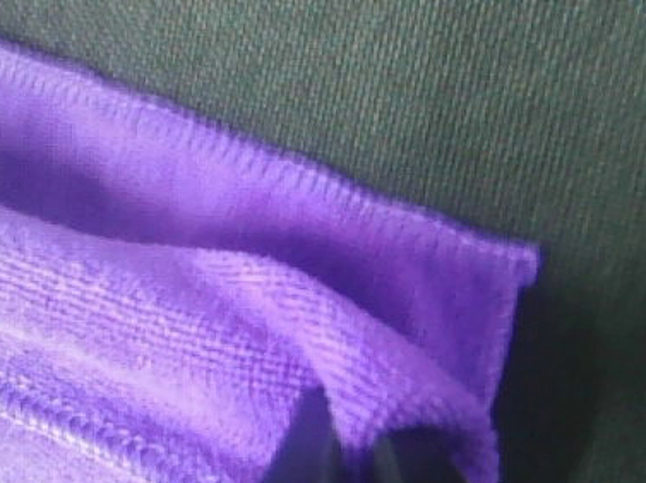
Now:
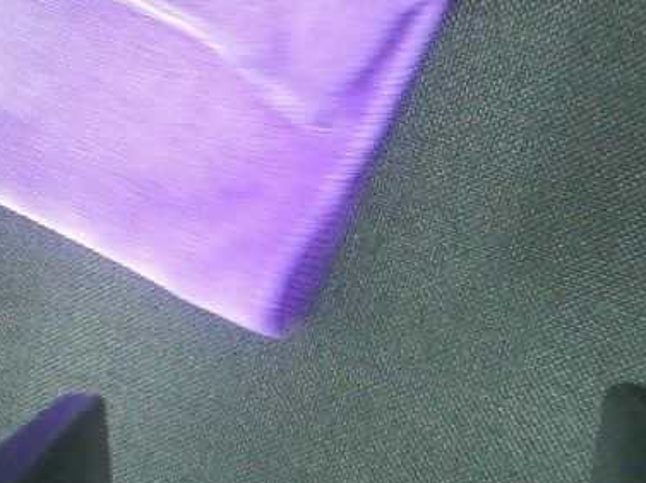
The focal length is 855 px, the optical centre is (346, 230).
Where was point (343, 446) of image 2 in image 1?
out of view
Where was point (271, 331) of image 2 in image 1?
out of view
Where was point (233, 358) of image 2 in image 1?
out of view
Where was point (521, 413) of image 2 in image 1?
out of view
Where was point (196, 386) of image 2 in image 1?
out of view
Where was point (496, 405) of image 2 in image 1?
out of view
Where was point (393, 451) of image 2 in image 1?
out of view
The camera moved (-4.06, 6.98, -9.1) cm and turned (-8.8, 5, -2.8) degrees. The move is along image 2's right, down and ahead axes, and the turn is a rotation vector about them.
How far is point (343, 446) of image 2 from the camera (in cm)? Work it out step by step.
Match in image 1: out of view, so can't triangulate
Depth by eye ≈ 29.3 cm
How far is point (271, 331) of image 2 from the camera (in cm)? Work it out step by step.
Match in image 1: out of view, so can't triangulate
Depth by eye ≈ 29.2 cm
